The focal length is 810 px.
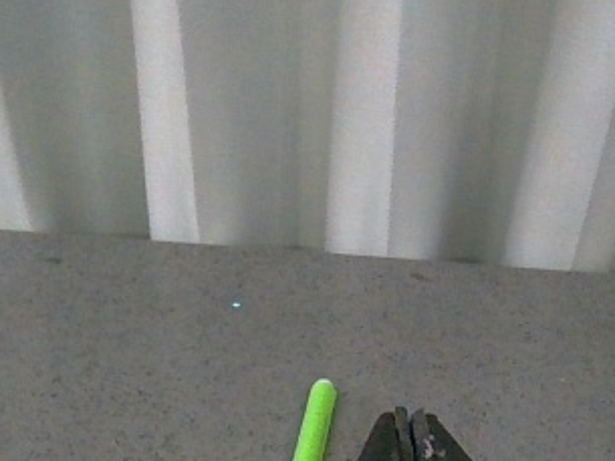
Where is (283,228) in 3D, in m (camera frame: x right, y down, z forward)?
(-0.020, -0.001, 0.694)

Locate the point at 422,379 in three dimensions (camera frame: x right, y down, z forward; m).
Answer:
(0.075, 0.097, 0.516)

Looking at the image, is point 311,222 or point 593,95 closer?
point 593,95

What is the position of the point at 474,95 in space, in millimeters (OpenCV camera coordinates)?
(124, -99, 599)

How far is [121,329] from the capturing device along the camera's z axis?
554 millimetres

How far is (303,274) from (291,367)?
0.399ft

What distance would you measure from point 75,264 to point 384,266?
24.3 cm

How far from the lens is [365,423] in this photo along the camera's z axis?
47.6cm

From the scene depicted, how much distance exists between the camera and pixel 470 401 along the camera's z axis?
1.630 ft

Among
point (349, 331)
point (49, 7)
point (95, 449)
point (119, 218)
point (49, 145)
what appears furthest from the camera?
point (119, 218)

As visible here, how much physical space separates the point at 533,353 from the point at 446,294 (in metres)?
0.088

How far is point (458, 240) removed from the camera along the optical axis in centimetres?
66.7

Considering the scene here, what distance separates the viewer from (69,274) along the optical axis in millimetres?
619

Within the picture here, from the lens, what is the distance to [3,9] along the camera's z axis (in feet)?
1.914

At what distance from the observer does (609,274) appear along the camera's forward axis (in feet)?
2.130

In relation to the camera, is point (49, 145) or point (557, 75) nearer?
point (557, 75)

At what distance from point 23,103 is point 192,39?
15.2cm

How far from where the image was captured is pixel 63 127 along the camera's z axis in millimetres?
656

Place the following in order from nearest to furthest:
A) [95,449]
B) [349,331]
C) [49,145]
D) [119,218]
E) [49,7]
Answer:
[95,449], [349,331], [49,7], [49,145], [119,218]

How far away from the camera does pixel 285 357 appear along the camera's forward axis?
531 mm

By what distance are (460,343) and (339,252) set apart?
150 mm

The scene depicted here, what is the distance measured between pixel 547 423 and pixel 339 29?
30.3 cm

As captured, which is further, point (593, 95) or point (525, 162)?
point (525, 162)
